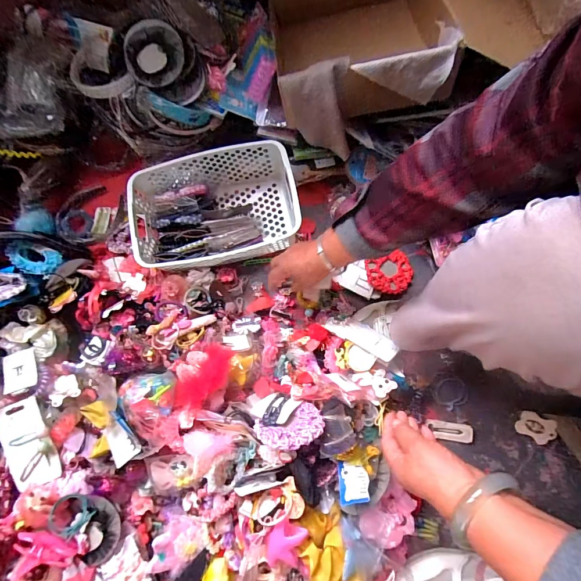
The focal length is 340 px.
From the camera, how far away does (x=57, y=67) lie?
2.064ft

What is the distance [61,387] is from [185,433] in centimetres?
22.7

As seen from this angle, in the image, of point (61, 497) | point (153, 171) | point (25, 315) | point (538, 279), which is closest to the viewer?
point (538, 279)

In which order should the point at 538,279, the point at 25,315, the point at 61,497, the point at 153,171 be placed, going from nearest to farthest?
the point at 538,279
the point at 61,497
the point at 25,315
the point at 153,171

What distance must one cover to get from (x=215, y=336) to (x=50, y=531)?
0.354m

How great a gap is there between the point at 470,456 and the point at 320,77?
64.1 centimetres

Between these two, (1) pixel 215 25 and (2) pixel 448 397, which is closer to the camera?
(2) pixel 448 397

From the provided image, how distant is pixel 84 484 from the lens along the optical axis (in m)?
0.506

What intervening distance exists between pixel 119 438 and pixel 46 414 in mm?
140

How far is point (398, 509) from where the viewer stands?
0.486 m

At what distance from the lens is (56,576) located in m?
0.470

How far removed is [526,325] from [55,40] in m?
0.909

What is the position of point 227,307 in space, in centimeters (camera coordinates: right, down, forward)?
(-11.7, 3.1, 62.6)

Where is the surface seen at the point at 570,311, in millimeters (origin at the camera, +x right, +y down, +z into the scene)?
(152, 11, 182)

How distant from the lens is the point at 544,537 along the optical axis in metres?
0.251

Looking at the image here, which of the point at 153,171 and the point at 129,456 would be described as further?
the point at 153,171

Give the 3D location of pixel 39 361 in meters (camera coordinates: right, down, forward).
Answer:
(-0.410, 0.116, 0.551)

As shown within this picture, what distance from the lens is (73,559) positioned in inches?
18.72

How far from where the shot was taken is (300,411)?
50.6 cm

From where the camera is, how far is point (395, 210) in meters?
0.380

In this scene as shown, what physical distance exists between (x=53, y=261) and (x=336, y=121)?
0.553 metres

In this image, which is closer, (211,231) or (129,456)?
(129,456)

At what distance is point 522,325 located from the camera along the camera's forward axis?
0.206 m
